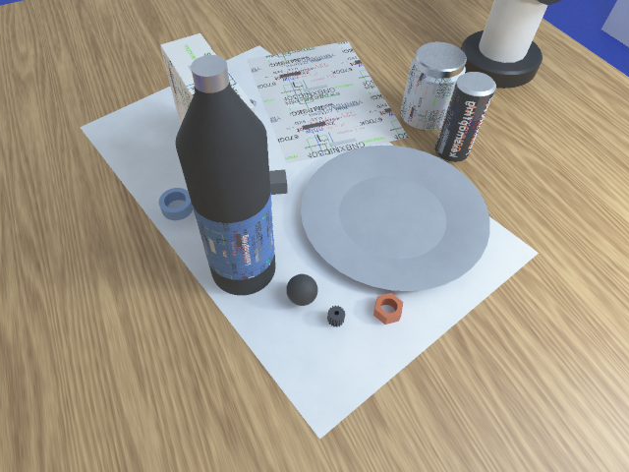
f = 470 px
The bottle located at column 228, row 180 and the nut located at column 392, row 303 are 28.0 cm apart.
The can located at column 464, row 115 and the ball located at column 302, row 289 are 34.6 cm apart.
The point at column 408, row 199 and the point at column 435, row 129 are 16.5 cm apart.
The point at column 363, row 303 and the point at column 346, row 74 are 48.3 cm apart.
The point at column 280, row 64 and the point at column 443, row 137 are 36.2 cm apart.
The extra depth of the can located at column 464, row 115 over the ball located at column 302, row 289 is 11.2 cm.
